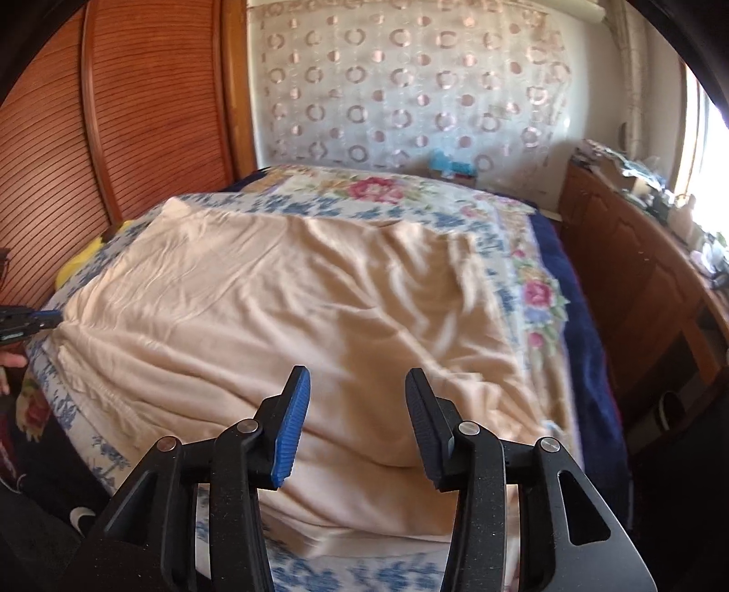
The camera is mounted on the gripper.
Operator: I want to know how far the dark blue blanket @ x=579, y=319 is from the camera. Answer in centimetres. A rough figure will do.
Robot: 59
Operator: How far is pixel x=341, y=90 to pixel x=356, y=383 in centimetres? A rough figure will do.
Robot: 213
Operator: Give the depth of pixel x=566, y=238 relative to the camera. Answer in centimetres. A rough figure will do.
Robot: 150
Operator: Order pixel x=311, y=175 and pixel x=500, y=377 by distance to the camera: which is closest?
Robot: pixel x=500, y=377
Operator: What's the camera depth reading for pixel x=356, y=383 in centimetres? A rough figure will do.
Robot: 19
